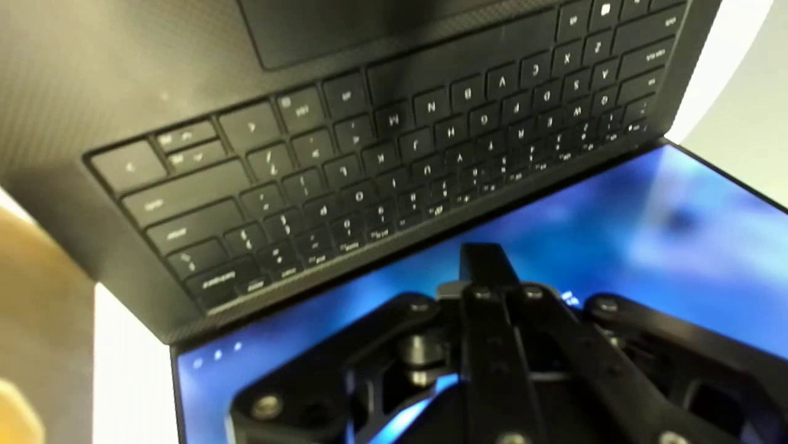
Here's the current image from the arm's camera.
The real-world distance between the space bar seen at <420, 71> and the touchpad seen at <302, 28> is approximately 2in.
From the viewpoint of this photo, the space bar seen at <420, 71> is 8in away.
